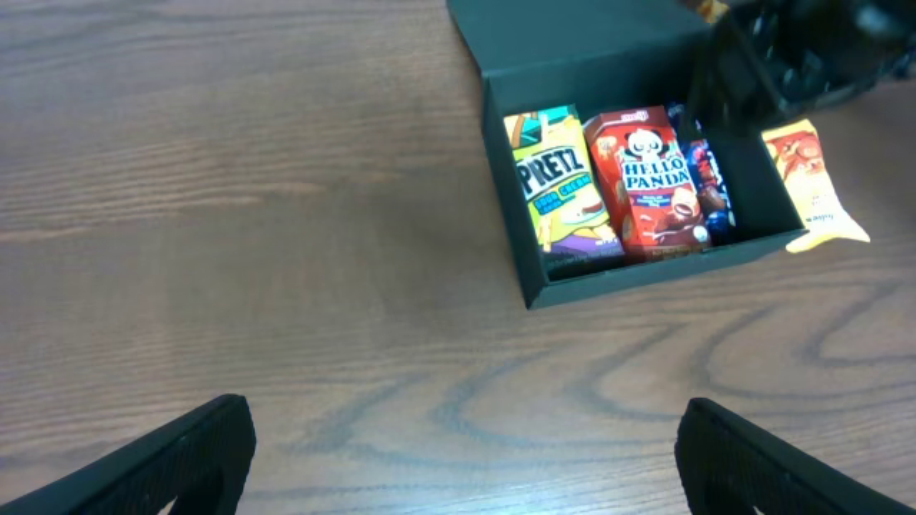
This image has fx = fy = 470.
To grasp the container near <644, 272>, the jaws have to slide right.
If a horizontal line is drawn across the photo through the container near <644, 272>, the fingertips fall below it.
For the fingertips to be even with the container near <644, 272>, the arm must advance 0.215 m.
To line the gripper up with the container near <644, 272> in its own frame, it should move 0.128 m right and 0.079 m down.
